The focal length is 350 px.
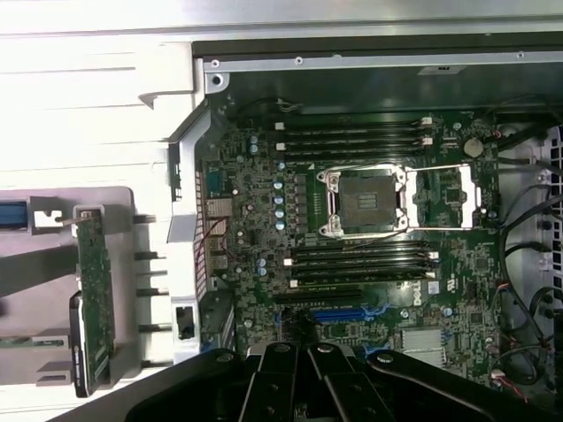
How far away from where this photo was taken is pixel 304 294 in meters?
0.359

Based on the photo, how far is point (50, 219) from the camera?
24.9 cm

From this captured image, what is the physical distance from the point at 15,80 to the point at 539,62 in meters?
0.471

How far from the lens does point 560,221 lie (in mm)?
359

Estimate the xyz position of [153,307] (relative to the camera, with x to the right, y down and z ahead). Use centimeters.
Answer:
(-13.9, 10.5, 37.6)

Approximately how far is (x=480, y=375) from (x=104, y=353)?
388 millimetres

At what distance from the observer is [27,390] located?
0.374 meters

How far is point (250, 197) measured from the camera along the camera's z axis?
1.173ft

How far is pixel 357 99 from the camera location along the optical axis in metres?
0.319

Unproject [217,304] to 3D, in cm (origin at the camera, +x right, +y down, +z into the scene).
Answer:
(-5.6, 8.2, 30.5)

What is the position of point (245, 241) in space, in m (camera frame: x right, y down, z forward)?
(-0.037, 0.031, 0.356)

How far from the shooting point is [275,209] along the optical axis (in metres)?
0.358

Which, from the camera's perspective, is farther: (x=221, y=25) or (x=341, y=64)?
(x=221, y=25)

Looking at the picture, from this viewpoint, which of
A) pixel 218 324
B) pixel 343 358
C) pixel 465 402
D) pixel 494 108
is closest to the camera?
pixel 465 402

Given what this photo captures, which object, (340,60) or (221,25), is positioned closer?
(340,60)

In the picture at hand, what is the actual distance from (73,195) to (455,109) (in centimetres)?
41.4

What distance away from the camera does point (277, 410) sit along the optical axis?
73mm

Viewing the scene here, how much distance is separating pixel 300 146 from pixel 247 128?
0.057 meters

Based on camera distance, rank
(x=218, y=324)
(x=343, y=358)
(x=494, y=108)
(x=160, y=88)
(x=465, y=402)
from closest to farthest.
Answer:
(x=465, y=402)
(x=343, y=358)
(x=160, y=88)
(x=218, y=324)
(x=494, y=108)

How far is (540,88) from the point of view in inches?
11.73

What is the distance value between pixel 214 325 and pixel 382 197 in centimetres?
20.9

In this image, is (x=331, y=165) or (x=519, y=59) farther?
(x=331, y=165)

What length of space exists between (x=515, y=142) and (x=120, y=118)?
0.427m
